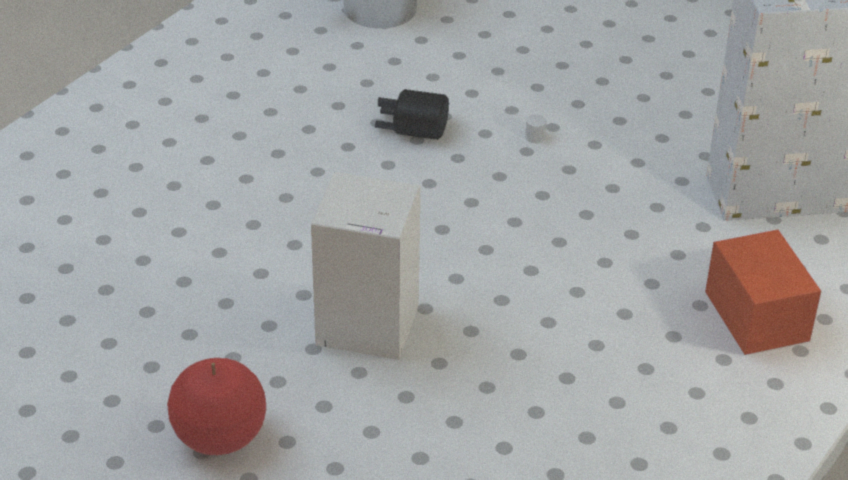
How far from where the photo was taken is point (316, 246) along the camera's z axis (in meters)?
1.277

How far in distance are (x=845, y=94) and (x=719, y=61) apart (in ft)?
0.882

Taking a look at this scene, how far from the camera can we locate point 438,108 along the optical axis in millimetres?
1530

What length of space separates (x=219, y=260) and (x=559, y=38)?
0.451 m

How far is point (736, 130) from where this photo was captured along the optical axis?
4.636ft

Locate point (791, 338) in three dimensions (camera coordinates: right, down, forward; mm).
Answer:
(290, 78, 1348)

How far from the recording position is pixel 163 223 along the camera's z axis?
1.456 m

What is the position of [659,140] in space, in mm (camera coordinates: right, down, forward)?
(214, -90, 1555)

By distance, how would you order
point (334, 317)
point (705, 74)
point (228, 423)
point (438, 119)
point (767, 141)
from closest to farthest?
point (228, 423)
point (334, 317)
point (767, 141)
point (438, 119)
point (705, 74)

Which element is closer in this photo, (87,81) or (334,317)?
(334,317)

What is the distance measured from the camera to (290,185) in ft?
4.913

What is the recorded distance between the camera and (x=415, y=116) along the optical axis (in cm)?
153.0

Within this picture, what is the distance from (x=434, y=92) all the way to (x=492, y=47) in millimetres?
95

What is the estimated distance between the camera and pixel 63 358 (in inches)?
52.42

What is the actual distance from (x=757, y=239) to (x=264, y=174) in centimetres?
43.5

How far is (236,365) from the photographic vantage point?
4.073 feet
